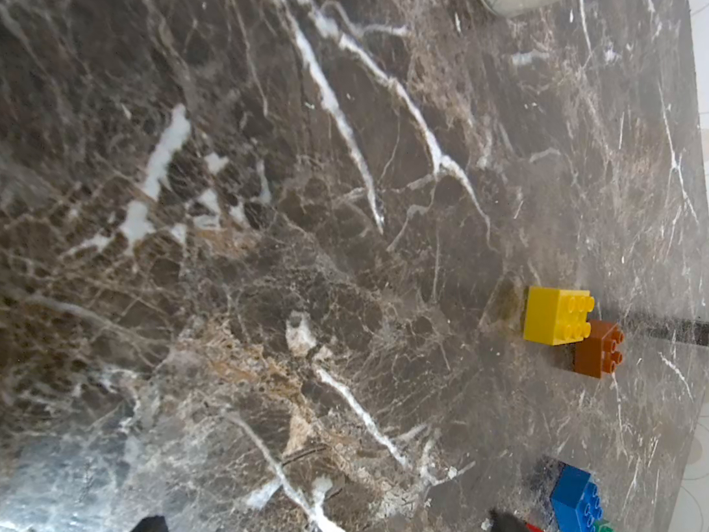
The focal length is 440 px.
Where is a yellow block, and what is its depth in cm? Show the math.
Pixel: (559, 308)
Opposite edges: (556, 345), (561, 290)
Size in the image = √((561 − 556)² + (345 − 290)²) = 55 px
Real size ≈ 3.1 cm
Depth = focal length × real size ÷ size in the image = 440 × 3.1 ÷ 55 = 24.8 cm
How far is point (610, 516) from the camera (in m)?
0.462
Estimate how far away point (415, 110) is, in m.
0.187
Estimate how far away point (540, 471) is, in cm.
32.5
